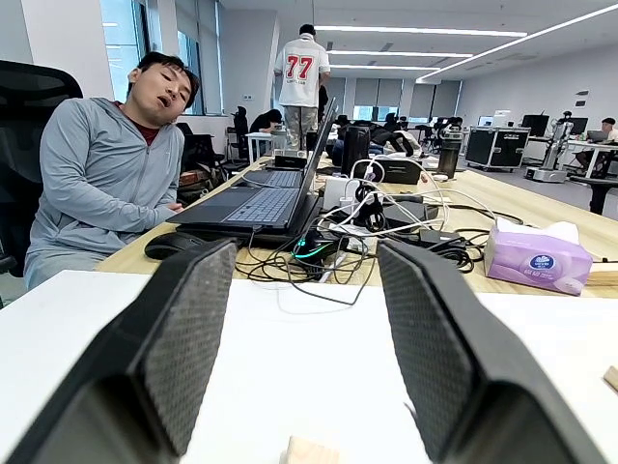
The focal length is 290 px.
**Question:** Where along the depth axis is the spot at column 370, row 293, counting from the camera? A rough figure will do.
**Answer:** 389 mm

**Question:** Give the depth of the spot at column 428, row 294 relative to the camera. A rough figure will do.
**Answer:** 64 mm

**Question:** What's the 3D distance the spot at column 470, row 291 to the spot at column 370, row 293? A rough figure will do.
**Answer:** 335 mm

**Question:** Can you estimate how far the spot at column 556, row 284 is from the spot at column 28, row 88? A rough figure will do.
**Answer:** 1423 mm

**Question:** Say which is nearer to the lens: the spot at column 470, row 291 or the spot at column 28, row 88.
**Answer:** The spot at column 470, row 291

